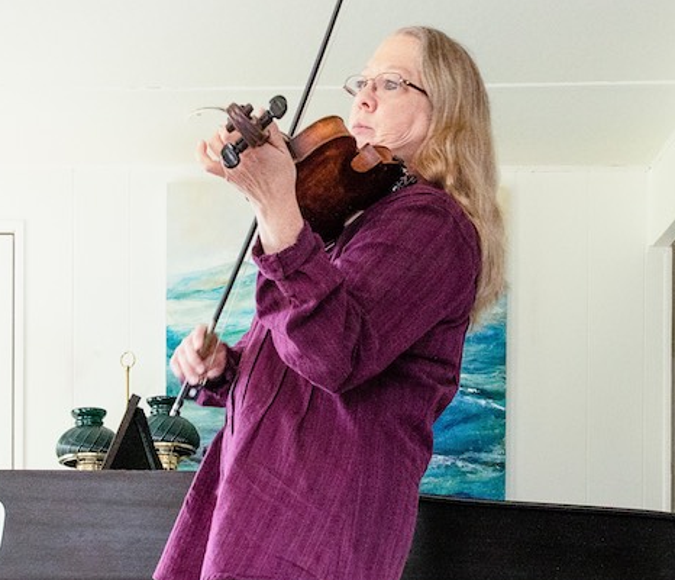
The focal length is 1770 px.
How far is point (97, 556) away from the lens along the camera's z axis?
125 inches

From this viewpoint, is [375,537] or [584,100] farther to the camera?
[584,100]

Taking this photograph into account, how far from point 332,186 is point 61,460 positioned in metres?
2.21

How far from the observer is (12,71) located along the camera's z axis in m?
5.03

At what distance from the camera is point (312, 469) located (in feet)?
7.29

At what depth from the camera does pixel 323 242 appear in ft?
7.52

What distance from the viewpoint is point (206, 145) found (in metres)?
2.03

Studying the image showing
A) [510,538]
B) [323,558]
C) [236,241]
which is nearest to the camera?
[323,558]

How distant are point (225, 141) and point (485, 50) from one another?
2.94 m

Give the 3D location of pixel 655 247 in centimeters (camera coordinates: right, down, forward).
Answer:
(105, -14, 592)

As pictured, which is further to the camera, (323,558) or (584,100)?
(584,100)

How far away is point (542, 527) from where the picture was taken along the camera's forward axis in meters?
3.59

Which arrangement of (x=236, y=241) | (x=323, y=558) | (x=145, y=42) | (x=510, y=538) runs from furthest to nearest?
(x=236, y=241) → (x=145, y=42) → (x=510, y=538) → (x=323, y=558)

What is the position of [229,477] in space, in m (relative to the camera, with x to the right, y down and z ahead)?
(-0.14, 0.24, 2.25)

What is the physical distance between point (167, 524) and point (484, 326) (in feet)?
9.10

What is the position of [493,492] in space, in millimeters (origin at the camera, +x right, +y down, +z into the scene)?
(505, 656, 5736)

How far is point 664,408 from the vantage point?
5838mm

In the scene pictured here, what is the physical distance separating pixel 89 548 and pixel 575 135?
288cm

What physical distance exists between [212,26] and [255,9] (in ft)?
0.55

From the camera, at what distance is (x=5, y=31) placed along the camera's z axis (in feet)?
15.5

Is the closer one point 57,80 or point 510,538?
point 510,538

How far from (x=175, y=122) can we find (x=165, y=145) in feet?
0.77

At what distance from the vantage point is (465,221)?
231 centimetres
